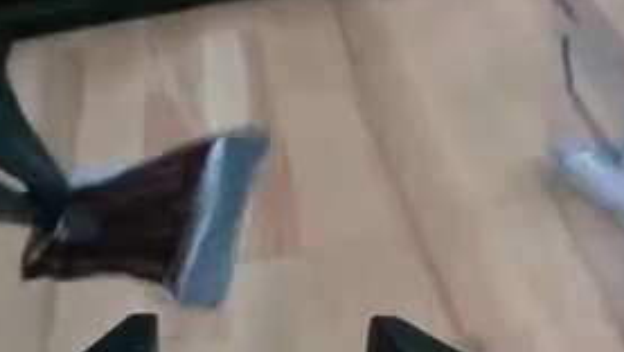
Operator: Tell me whether the point at column 307, row 14 is closer to the camera than the point at column 613, row 201. Return a boolean.
Robot: False
Operator: How far is the point at column 325, row 86 from where the picture was taken? I need it in cm.
Robot: 48.2 centimeters.
Operator: In this picture, how far from the camera is the point at column 613, row 188? I need it in cm.
Robot: 37.1 centimeters.
Operator: What is the distance between the camera and the point at column 564, row 12? I need it in cm.
Robot: 52.2 centimeters.
